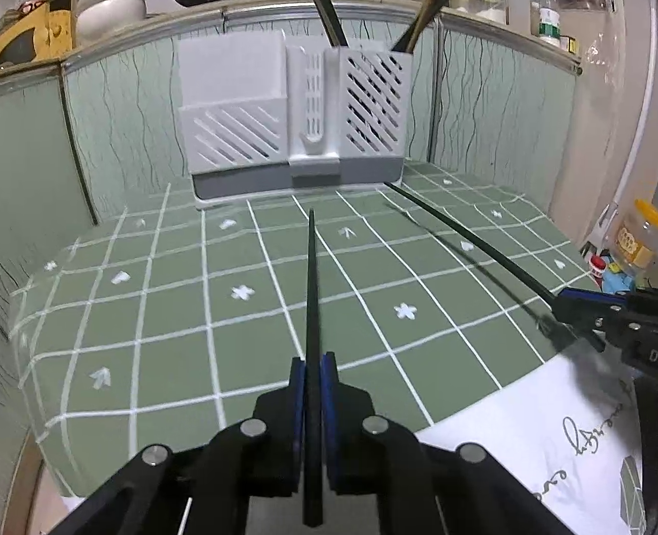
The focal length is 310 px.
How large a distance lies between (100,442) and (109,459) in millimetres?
12

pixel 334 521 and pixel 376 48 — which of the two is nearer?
pixel 334 521

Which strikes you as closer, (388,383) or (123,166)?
(388,383)

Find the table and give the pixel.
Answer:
(168,340)

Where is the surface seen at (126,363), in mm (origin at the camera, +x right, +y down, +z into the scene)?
(-120, 55, 150)

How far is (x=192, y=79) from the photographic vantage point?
25.0cm

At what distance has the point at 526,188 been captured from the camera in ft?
2.378

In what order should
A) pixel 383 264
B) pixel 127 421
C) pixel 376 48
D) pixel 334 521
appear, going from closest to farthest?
pixel 334 521
pixel 127 421
pixel 383 264
pixel 376 48

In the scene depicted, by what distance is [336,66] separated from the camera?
0.264 meters

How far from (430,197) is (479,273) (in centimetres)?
14.7

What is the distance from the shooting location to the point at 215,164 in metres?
0.288

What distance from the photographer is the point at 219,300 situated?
19.8cm

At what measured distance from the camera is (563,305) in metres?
0.160

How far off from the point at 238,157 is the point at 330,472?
0.292 metres

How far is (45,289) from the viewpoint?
0.633 ft

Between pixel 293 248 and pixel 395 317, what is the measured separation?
10.1cm

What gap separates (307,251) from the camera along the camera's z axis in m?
0.244

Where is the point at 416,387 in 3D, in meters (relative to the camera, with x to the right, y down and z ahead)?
(0.046, 0.062, 0.151)
